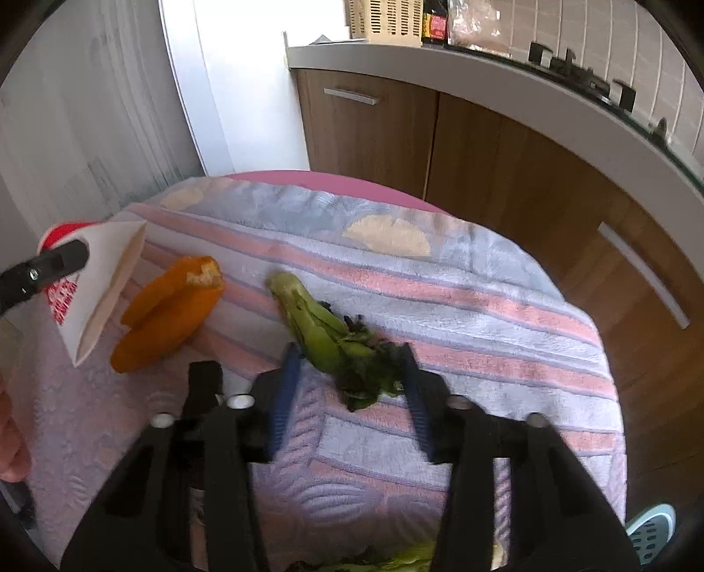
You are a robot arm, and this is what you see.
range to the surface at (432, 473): 9.4 centimeters
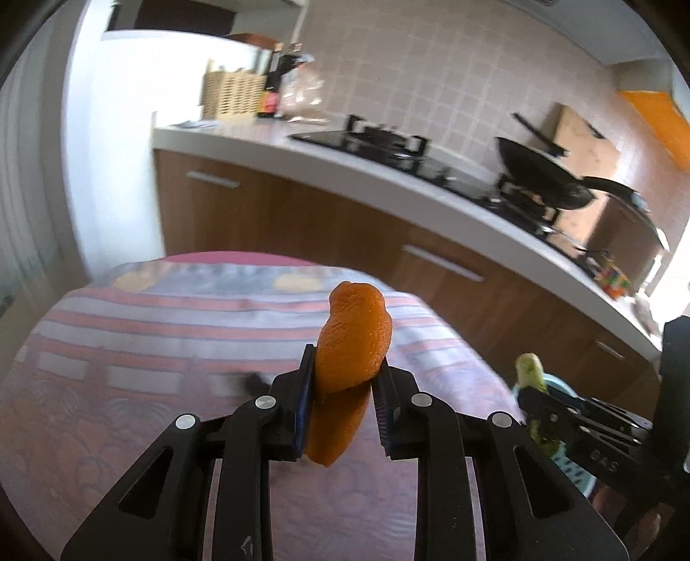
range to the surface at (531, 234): 40.2 centimeters
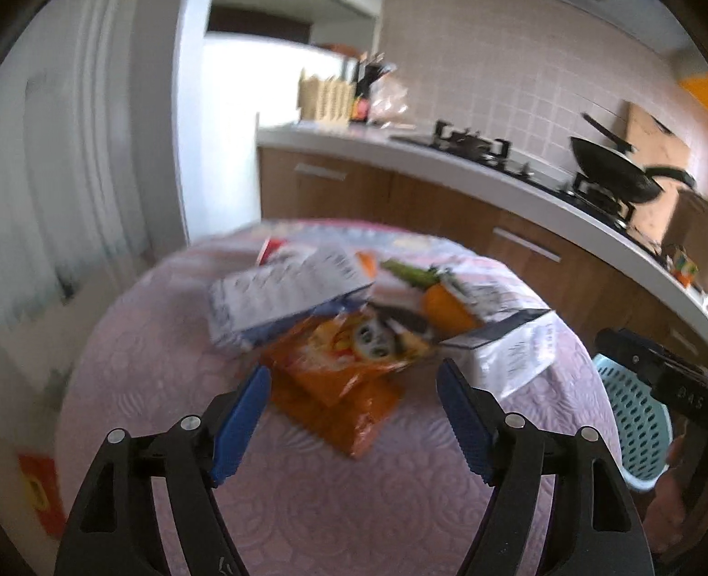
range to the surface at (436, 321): 25.9 centimeters
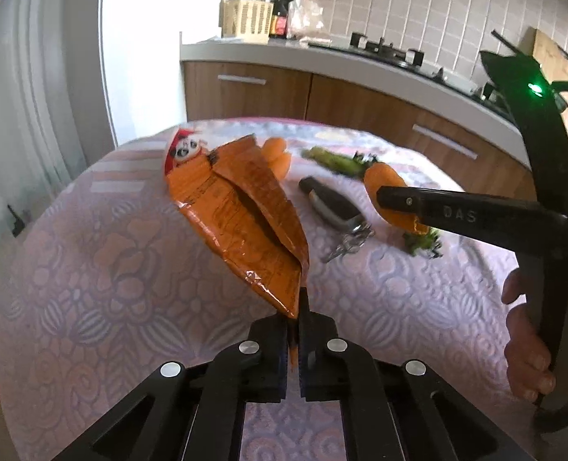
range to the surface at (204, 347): 13.2 centimeters
